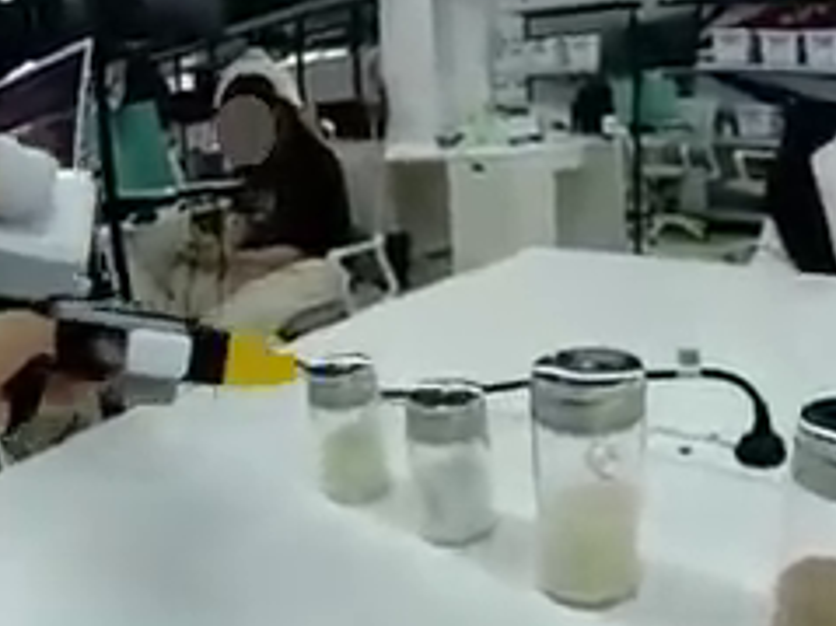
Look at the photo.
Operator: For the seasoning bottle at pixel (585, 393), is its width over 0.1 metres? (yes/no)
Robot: no
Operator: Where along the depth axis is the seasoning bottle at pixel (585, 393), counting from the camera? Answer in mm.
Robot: 327 millimetres
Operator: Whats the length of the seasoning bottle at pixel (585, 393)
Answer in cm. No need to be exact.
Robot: 13 centimetres
